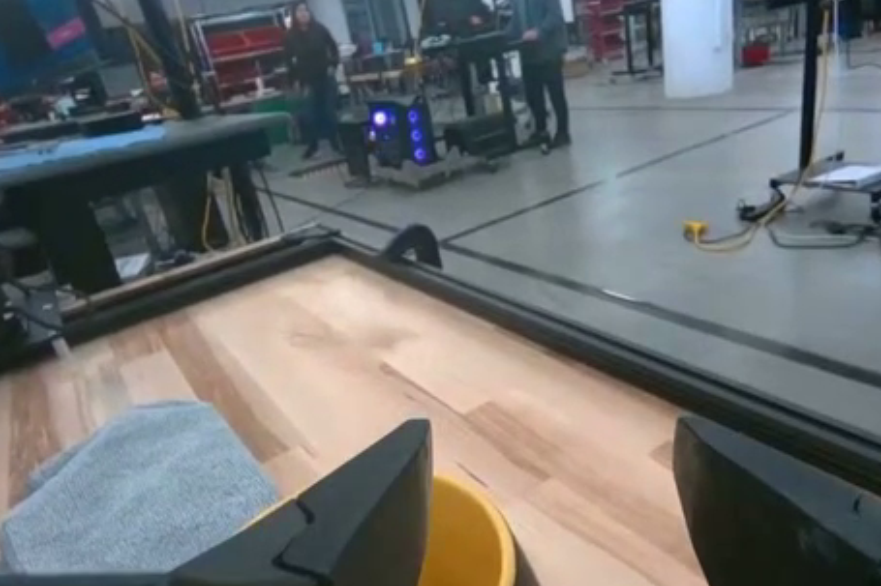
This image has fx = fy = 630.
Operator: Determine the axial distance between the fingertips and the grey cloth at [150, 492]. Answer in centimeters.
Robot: 20.2 centimetres
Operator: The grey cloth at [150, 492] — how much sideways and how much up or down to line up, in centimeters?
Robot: left by 20.4 centimetres, down by 15.3 centimetres
